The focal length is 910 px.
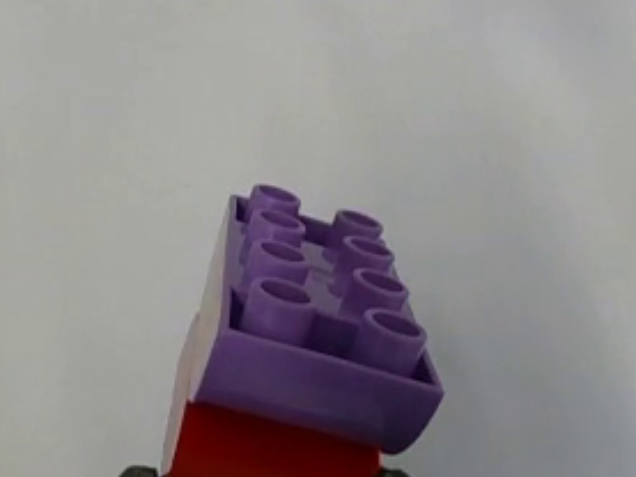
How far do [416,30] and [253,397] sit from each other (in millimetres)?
298

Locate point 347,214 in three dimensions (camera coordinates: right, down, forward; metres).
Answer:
(0.005, -0.004, 0.172)

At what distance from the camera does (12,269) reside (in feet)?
1.37

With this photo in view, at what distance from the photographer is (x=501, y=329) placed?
346mm

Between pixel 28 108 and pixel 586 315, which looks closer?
pixel 586 315

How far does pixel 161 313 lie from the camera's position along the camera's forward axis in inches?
15.33

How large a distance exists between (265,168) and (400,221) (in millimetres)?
65

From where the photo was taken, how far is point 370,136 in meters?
0.39

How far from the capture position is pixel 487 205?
36.3cm

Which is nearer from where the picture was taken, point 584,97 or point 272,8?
point 584,97

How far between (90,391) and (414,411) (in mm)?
293

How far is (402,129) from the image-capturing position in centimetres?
38.3

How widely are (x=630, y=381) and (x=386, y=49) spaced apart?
17.0 centimetres

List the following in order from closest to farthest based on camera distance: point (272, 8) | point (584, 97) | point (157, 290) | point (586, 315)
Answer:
point (586, 315) → point (584, 97) → point (157, 290) → point (272, 8)

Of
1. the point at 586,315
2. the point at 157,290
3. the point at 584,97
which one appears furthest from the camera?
the point at 157,290

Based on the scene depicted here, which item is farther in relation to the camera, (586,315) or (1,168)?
(1,168)

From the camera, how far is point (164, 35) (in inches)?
16.99

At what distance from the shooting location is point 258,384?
0.12 m

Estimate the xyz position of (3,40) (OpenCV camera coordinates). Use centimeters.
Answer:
(-15.7, -9.8, 45.9)

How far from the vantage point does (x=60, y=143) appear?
43.1cm

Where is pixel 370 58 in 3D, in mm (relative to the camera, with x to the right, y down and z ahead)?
(22, -75, 397)

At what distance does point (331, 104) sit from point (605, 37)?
0.11m

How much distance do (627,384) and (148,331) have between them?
0.20 meters
